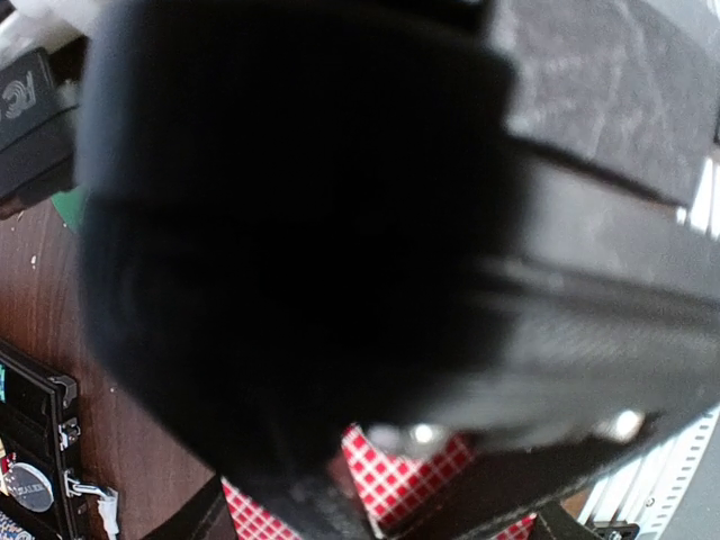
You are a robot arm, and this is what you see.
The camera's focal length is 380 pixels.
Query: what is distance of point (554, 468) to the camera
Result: Approx. 48 millimeters
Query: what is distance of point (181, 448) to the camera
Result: Approx. 255 millimeters
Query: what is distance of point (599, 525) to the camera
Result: Approx. 251 millimeters
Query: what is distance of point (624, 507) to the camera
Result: Approx. 249 millimeters
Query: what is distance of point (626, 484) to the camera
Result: Approx. 248 millimeters
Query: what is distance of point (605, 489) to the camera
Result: Approx. 249 millimeters
